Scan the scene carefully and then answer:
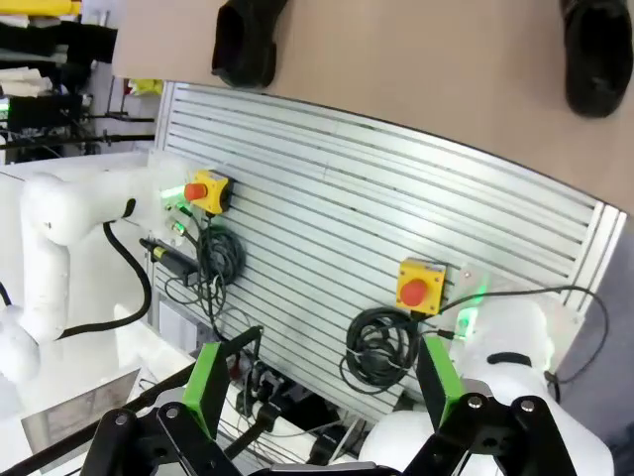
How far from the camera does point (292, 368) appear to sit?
801 millimetres

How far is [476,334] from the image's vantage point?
487mm

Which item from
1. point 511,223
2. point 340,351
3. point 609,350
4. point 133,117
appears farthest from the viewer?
point 133,117

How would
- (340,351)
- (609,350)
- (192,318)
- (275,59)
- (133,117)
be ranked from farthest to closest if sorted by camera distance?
(133,117) → (609,350) → (192,318) → (340,351) → (275,59)

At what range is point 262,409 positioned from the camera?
66.5cm

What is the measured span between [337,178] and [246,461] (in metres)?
0.75

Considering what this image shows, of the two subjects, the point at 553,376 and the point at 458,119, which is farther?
the point at 553,376

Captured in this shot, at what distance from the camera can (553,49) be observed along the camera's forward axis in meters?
0.31

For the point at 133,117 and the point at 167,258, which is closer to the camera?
the point at 167,258

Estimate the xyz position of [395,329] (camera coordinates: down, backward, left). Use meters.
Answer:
(0.154, -0.638, -0.146)

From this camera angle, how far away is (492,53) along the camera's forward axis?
13.74 inches

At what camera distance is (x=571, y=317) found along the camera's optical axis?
1.639ft

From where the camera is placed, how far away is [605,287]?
1.06 metres

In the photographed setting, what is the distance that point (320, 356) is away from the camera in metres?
0.76

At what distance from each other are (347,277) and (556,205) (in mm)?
395

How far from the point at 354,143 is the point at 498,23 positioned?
1.044ft

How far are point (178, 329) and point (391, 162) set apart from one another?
2.367 ft

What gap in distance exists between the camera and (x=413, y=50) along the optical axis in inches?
15.33

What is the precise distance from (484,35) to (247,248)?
600 mm

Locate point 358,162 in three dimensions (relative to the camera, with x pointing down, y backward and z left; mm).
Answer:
(-143, -602, -72)

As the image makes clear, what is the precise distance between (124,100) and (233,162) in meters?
1.69

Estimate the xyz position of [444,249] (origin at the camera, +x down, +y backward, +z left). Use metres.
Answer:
(0.006, -0.578, -0.215)

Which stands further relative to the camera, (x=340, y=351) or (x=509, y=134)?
(x=340, y=351)
